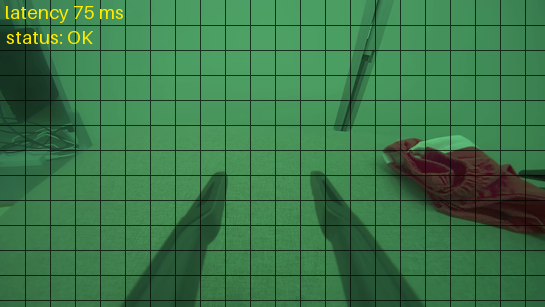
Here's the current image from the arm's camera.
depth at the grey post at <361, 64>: 66.1 centimeters
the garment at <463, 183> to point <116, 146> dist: 47.0 centimeters
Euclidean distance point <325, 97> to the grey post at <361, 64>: 14.6 centimeters
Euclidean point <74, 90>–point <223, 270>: 93.0 centimeters
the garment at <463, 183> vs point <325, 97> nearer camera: the garment at <463, 183>
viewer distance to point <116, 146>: 32.6 centimeters
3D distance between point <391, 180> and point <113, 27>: 84.0 centimeters
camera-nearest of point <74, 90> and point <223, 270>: point <223, 270>
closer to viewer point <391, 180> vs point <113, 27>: point <391, 180>
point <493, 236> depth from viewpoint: 21.9 centimeters
